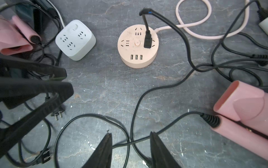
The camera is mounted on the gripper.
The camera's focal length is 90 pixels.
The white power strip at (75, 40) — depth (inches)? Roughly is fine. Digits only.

11

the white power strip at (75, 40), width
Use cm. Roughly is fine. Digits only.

10

